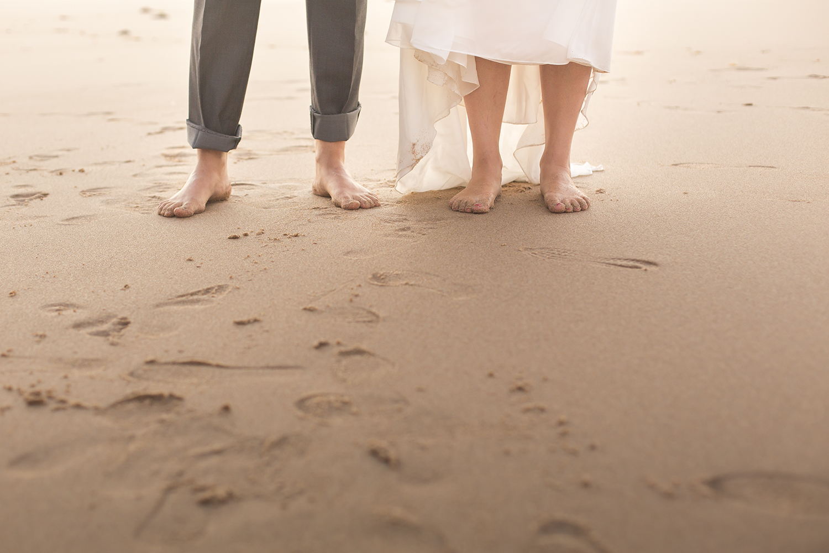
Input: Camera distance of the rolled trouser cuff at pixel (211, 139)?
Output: 8.6 feet or so.
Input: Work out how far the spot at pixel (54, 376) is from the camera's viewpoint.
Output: Its depth is about 5.6 feet.
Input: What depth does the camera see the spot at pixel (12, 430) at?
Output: It's roughly 5.2 feet from the lens.
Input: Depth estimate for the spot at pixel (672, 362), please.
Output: Roughly 5.5 feet.
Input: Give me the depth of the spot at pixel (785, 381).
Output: That's 5.3 feet.
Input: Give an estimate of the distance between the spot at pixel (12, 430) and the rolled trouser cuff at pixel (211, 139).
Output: The distance is about 4.1 feet.
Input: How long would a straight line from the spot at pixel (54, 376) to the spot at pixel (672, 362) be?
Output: 4.0 feet
